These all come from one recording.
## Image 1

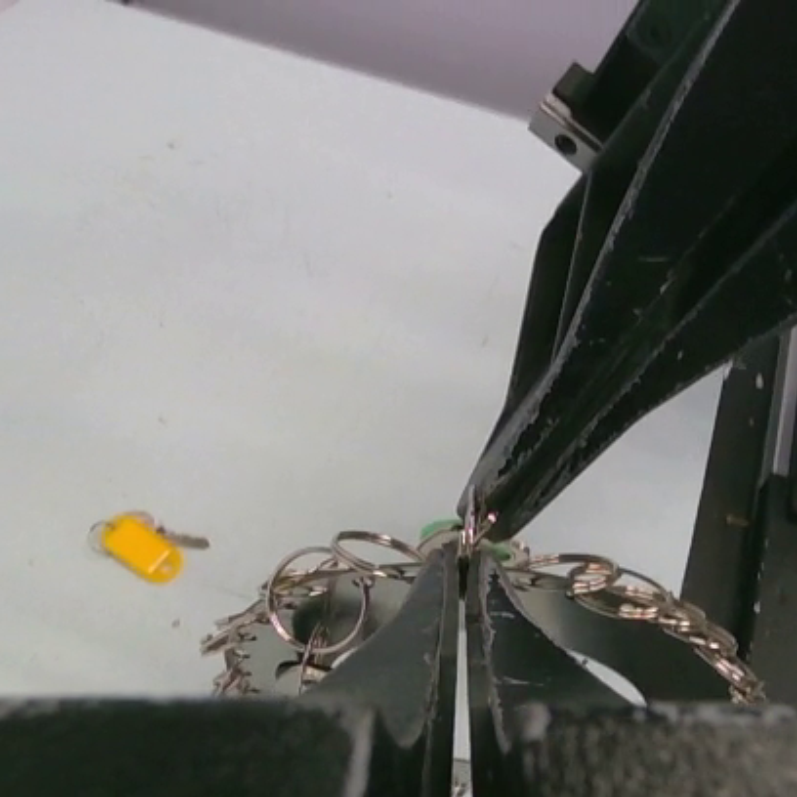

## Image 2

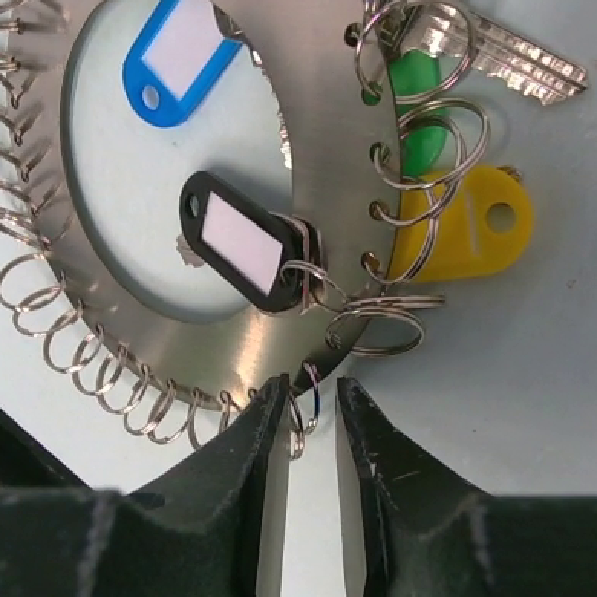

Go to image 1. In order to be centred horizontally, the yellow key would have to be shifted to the right.
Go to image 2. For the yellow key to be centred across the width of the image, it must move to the left.
